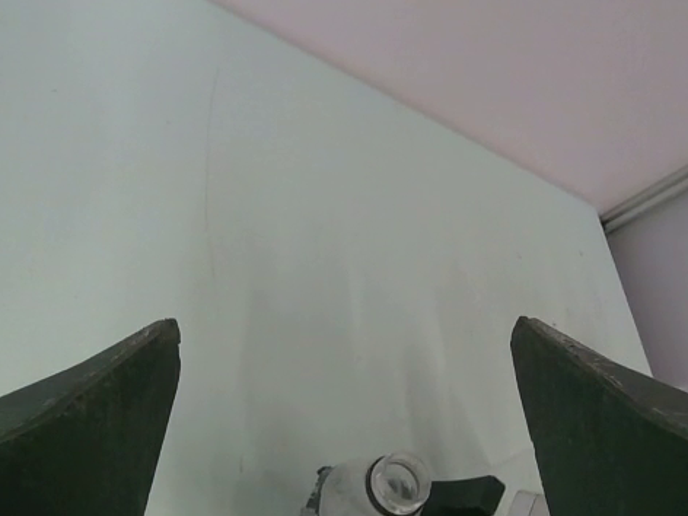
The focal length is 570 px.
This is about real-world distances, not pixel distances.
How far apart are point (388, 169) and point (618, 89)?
34.7 cm

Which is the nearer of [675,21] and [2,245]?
[2,245]

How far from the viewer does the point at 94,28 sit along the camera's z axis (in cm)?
48.5

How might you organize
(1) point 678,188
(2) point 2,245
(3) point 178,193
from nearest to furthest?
(2) point 2,245 → (3) point 178,193 → (1) point 678,188

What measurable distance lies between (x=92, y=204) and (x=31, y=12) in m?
0.177

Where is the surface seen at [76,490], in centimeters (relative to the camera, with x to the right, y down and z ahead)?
(-4.5, 3.9, 9.5)

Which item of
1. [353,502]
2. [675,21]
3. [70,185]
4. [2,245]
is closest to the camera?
[353,502]

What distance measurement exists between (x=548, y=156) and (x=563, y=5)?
26.0cm

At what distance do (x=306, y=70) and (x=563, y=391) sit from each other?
1.917ft

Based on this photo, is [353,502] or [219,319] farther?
[219,319]

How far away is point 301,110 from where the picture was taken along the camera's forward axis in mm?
601

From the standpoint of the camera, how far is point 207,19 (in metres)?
0.579

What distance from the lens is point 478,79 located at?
0.716 m

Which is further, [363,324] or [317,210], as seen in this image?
[317,210]

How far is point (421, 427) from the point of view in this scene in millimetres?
492

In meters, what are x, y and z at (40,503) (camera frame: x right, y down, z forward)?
(-0.045, 0.037, 0.084)

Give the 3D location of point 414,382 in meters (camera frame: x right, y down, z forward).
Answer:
(0.064, 0.113, 0.512)

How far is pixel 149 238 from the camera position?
422mm

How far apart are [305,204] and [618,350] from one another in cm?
50.6

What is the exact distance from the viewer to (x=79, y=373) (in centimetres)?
10.9

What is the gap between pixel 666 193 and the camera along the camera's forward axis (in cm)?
90.8

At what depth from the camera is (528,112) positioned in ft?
2.524

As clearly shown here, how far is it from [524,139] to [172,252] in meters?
0.571
